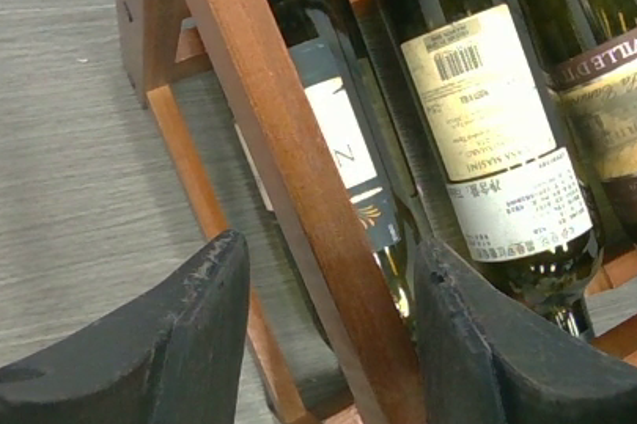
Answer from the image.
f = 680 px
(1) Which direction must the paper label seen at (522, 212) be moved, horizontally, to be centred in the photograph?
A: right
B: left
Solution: B
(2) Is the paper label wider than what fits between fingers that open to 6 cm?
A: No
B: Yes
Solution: A
